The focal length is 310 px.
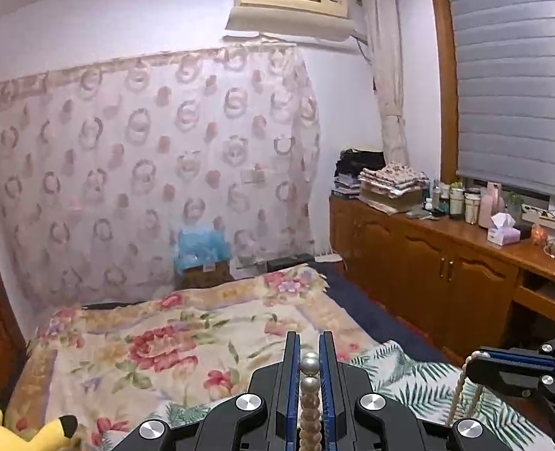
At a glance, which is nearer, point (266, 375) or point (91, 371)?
point (266, 375)

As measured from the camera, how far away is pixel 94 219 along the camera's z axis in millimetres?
1781

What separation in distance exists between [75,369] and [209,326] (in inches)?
22.37

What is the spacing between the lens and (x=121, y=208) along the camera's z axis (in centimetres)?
184.3

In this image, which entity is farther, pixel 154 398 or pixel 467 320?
pixel 467 320

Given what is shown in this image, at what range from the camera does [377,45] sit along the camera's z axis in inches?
75.45

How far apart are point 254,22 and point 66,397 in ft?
7.232

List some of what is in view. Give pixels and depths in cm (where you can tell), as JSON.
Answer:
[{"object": "pearl necklace", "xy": [311, 416]}, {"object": "bed", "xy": [188, 340], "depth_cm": 108.1}]

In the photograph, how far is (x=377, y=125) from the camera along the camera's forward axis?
2.297m

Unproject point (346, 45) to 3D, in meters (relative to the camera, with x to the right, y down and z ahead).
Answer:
(0.493, -1.435, 2.134)

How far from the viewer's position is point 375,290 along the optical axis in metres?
1.988

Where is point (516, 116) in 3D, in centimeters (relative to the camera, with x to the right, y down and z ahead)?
(127.9, -65.5, 127.9)

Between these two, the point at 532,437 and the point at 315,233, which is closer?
the point at 532,437

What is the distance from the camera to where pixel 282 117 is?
2091 mm

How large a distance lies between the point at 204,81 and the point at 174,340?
1.582 metres

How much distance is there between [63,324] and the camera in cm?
108.5

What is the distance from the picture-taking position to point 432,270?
1.473m

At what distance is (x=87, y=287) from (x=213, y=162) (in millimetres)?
1215
